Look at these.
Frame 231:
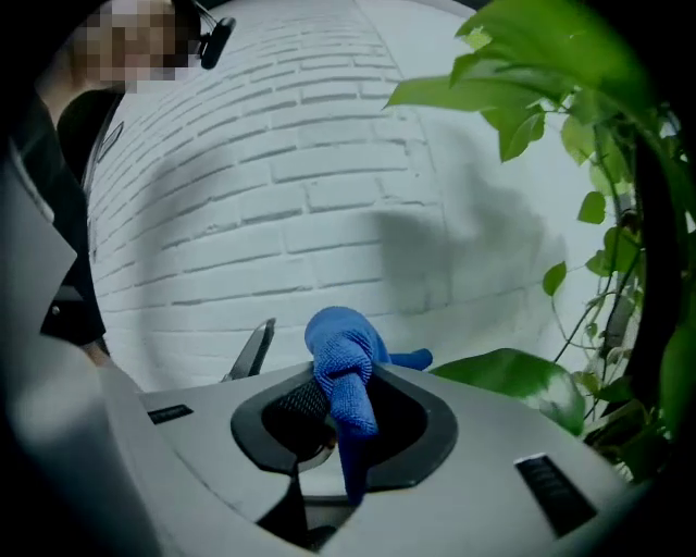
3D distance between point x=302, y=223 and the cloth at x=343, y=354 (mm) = 253
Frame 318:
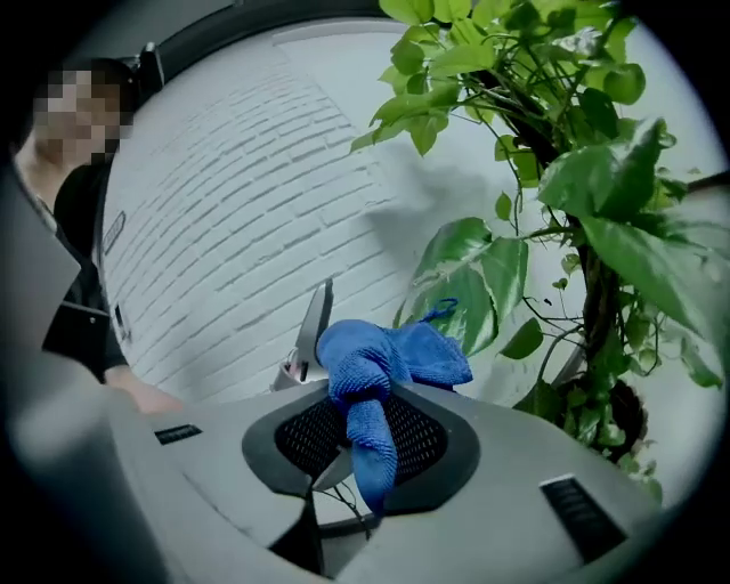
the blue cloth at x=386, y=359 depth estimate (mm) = 95
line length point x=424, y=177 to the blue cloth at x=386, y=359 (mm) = 622
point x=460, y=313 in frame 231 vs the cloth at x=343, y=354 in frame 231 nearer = cloth at x=343, y=354 in frame 231
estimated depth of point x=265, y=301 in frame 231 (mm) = 294
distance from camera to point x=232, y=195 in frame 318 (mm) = 441
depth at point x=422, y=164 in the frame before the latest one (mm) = 273
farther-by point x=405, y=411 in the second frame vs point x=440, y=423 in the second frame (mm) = 20
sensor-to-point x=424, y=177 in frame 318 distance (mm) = 505
